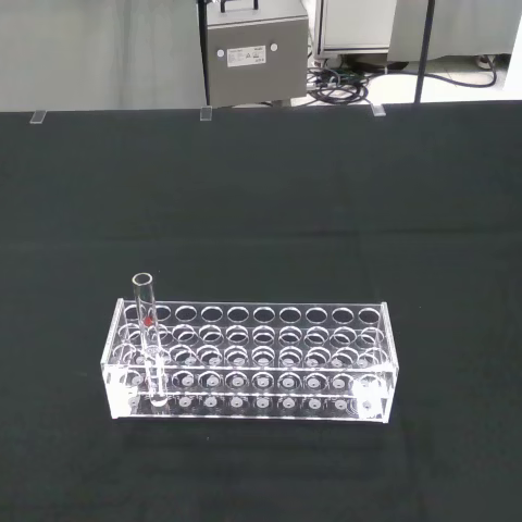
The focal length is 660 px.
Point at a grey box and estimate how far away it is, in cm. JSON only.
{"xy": [255, 49], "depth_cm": 196.9}
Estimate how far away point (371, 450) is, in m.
0.577
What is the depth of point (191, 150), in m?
0.958
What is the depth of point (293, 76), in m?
2.049
